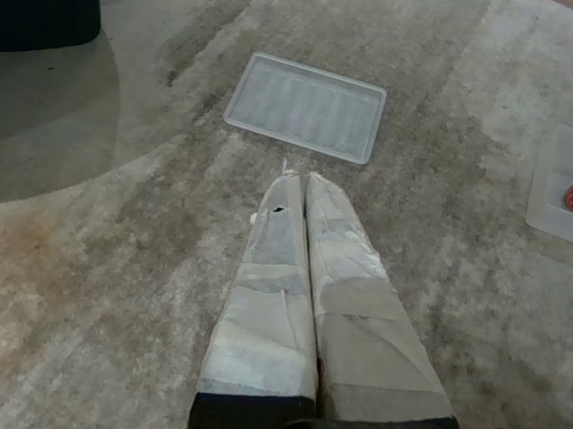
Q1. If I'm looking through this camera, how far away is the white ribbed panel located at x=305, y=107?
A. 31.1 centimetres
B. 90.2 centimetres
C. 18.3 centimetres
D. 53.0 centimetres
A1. B

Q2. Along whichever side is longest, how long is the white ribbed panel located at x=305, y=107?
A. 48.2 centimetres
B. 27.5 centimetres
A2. B

